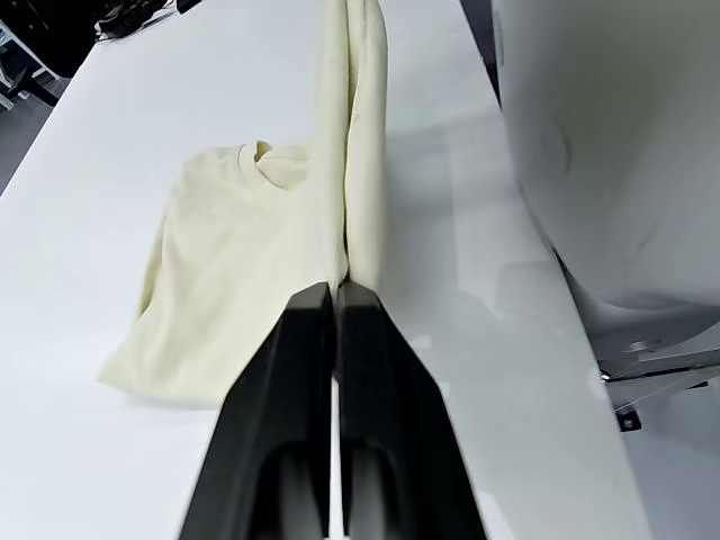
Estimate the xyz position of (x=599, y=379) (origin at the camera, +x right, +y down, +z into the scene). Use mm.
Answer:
(119, 47, 169)

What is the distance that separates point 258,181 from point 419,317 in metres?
0.19

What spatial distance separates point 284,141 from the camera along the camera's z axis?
1.097 ft

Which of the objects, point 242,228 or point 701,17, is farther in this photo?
point 242,228

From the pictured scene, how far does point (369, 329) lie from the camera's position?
0.227 ft

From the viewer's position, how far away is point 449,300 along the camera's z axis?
0.21m

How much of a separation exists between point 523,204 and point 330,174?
17.0cm

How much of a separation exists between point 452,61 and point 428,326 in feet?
0.84

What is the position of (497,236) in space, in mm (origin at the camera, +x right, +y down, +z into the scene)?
(91, -31, 221)

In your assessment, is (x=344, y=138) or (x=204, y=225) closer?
(x=344, y=138)

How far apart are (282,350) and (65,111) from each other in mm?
816

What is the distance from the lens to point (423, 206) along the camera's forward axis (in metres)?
0.25

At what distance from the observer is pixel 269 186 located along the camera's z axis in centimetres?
29.6

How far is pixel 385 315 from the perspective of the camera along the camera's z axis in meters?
0.07

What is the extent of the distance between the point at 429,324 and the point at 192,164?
0.29 meters

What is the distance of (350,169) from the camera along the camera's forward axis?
0.338 ft

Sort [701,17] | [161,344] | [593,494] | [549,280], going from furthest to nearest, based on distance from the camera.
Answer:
1. [161,344]
2. [549,280]
3. [593,494]
4. [701,17]

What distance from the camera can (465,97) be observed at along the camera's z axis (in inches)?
11.31

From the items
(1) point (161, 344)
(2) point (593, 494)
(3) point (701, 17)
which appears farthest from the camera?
(1) point (161, 344)

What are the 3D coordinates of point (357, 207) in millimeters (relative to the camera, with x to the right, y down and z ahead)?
(0, -22, 98)

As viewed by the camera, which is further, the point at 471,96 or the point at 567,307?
the point at 471,96

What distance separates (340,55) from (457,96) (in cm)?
21.7

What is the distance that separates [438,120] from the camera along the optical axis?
286 mm
